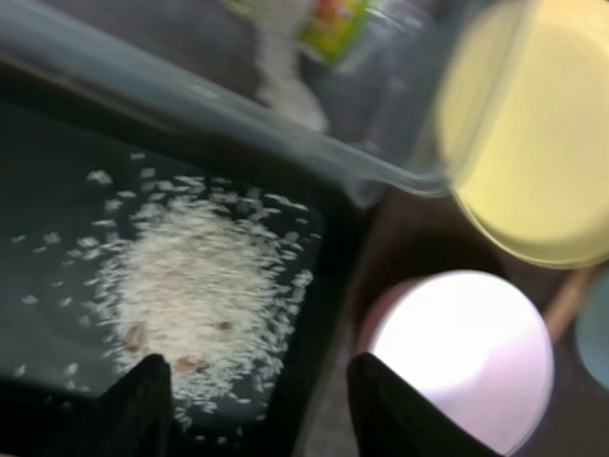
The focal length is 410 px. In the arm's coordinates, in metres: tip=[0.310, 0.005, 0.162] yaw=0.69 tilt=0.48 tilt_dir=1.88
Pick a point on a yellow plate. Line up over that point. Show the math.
Yellow plate: at (556, 184)
Going straight down, the gripper lands at: (206, 279)
Gap right in the image ≈ 0.253 m
Gap up in the image ≈ 0.065 m
Image right, in the arm's axes = (cos(yaw), sin(yaw)) = (cos(0.69), sin(0.69)) = (0.771, 0.637)
Image up, in the arm's axes = (-sin(yaw), cos(yaw)) = (-0.637, 0.771)
Move = gap right * image right + gap up * image up = 0.253 * (0.771, 0.637) + 0.065 * (-0.637, 0.771) = (0.154, 0.211) m
New position = tip + move = (0.310, 0.005) + (0.154, 0.211) = (0.464, 0.216) m
Length of the move = sqrt(0.154^2 + 0.211^2) = 0.261 m
Lined up before moving (within 0.02 m)? 0.261 >= 0.02, so no
